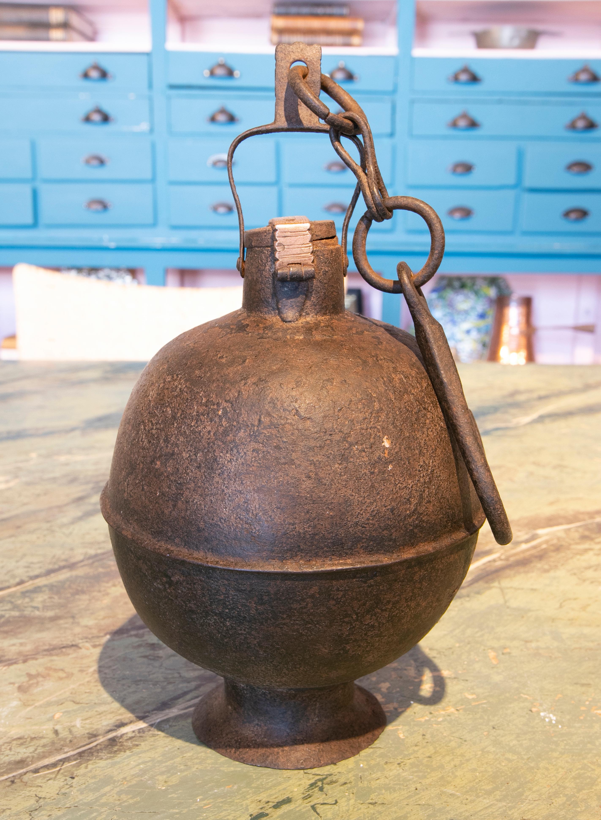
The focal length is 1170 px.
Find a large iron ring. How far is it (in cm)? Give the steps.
Position in the image: (432, 254)
Opposite edges: (362, 275), (438, 215)
Size in pixels = sqrt((438 - 362)^2 + (275 - 215)^2) = 97 px
Real size: about 7.1 cm
Distance from the camera = focal length * real size / size in pixels = 1170 * 7.1 / 97 = 85.6 cm
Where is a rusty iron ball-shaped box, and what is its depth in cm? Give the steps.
Position in the image: (290, 509)
Opposite edges: (282, 222), (290, 767)
Size in pixels = sqrt((290 - 282)^2 + (767 - 222)^2) = 545 px
Real size: about 39.0 cm
Distance from the camera = focal length * real size / size in pixels = 1170 * 39.0 / 545 = 83.7 cm
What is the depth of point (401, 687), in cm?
93.4
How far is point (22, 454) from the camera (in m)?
1.229
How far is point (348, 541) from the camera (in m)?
0.820
